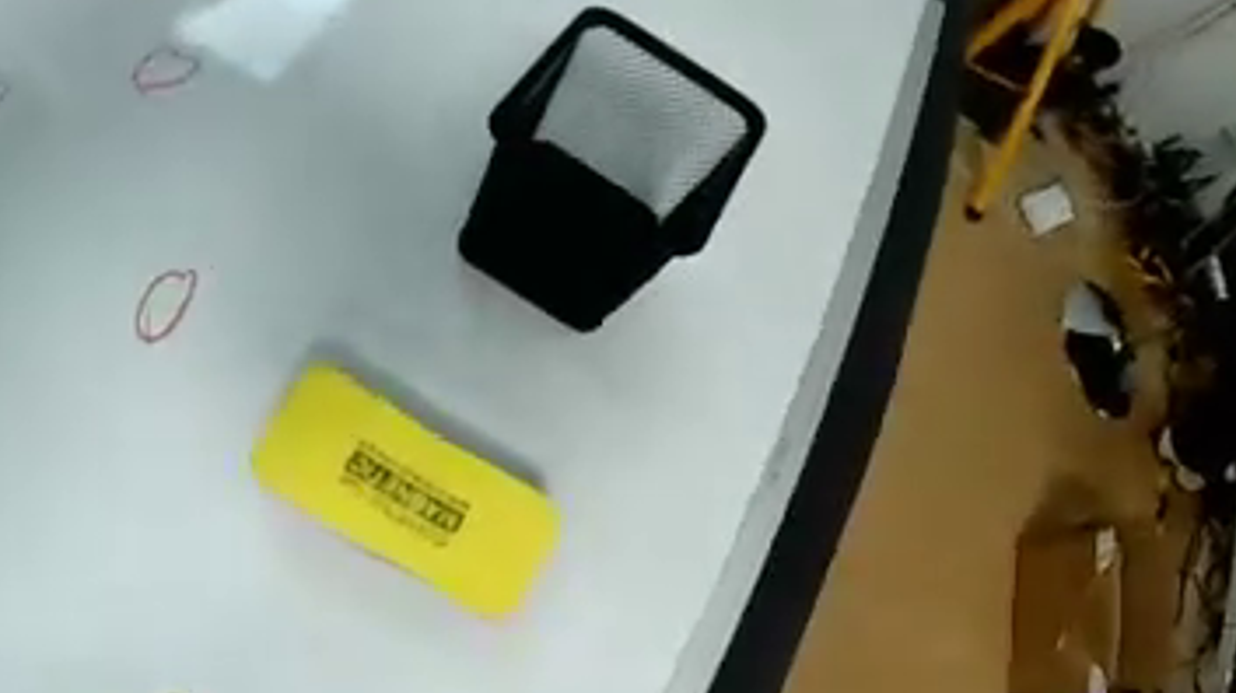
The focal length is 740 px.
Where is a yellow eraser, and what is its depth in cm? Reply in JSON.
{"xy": [418, 502], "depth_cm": 25.1}
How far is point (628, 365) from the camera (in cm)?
32.0
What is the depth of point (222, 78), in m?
0.28
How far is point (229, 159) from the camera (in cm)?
27.8
